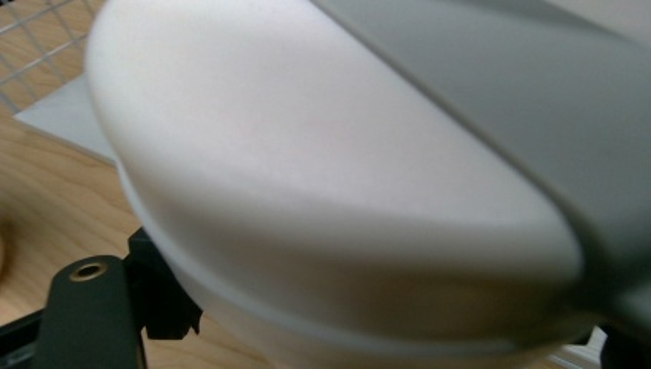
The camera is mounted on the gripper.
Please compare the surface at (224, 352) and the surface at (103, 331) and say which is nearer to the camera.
the surface at (103, 331)
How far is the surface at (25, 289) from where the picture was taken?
roughly 17.3 centimeters
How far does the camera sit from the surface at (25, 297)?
roughly 17.0 centimeters
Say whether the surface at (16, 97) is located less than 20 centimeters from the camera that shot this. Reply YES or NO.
NO
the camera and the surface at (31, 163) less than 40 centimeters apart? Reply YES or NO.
YES
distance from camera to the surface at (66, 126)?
roughly 23.3 centimeters
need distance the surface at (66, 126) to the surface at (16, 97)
roughly 10.2 centimeters
